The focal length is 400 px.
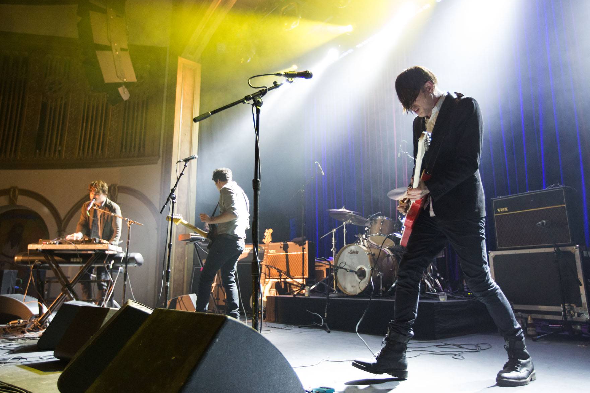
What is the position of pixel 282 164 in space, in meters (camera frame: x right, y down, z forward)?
(-0.31, -0.79, 9.62)

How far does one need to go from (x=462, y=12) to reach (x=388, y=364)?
21.8ft

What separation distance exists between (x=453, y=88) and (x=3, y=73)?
868 centimetres

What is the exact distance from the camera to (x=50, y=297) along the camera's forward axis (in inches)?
281

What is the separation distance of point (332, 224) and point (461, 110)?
21.1ft

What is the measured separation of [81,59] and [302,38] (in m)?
4.54

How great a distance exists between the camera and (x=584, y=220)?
4629 millimetres

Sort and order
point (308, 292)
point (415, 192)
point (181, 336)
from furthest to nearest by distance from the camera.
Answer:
point (308, 292)
point (415, 192)
point (181, 336)

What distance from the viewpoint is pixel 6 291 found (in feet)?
21.2

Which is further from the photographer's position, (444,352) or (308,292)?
(308,292)

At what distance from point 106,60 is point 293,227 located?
16.3 ft

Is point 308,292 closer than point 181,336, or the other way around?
point 181,336

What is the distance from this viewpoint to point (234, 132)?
8.99 metres

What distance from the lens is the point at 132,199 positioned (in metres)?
7.46

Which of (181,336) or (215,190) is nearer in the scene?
(181,336)

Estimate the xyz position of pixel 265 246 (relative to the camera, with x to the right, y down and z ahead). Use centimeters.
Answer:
(-54, 91, 714)

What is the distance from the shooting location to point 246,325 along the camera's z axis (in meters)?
1.14

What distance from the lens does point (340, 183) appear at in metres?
8.65

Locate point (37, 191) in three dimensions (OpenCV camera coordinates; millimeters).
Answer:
(-4909, -87, 7483)

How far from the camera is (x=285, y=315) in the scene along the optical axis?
16.8ft

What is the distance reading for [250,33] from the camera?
7718 millimetres

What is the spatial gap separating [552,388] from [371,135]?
670 cm

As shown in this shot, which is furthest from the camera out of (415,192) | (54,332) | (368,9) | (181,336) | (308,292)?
(368,9)
